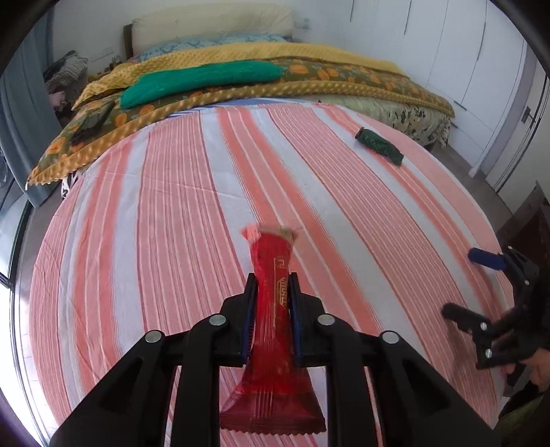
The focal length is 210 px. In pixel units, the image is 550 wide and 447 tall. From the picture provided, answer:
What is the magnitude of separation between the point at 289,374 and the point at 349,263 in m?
0.114

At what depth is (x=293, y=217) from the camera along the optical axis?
0.624ft

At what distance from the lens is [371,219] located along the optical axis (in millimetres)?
197

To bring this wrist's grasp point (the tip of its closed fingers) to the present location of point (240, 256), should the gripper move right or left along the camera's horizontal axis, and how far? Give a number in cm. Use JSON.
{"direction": "left", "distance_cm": 2.7}

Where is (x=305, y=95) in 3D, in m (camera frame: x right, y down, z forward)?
(0.078, -0.340, 0.450)

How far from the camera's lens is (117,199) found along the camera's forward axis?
188mm

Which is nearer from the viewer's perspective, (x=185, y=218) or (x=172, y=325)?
(x=172, y=325)

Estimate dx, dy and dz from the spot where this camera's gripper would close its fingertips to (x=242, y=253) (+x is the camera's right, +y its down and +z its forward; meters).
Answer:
(-0.025, -0.016, 0.034)

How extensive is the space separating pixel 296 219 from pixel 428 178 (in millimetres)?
245

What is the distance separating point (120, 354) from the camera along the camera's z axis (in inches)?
4.11

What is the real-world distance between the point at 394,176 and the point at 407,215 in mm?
72

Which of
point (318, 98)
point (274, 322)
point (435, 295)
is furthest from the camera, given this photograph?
point (318, 98)

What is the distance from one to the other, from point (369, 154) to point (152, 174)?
29.1cm

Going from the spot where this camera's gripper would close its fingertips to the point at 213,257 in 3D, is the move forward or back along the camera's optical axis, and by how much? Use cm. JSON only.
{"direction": "forward", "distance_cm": 3.0}

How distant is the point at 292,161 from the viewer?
24.0 centimetres

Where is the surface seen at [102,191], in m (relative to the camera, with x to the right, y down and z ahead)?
(-0.214, -0.049, 0.194)

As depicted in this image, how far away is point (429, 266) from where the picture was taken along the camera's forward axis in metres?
0.168

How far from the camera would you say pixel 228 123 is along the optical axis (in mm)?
287

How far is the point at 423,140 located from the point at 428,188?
0.893 m

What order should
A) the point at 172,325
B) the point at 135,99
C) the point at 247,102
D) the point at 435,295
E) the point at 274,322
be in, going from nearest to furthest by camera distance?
1. the point at 274,322
2. the point at 172,325
3. the point at 435,295
4. the point at 135,99
5. the point at 247,102

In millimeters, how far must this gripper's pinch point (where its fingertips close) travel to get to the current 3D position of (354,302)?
66

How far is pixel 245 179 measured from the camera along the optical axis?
8.47 inches

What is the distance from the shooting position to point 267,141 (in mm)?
263

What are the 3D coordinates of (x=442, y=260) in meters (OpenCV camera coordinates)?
(0.181, 0.032, 0.173)

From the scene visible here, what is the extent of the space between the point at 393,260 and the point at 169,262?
19.3 centimetres

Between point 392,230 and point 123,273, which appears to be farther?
point 392,230

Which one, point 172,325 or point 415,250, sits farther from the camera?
point 415,250
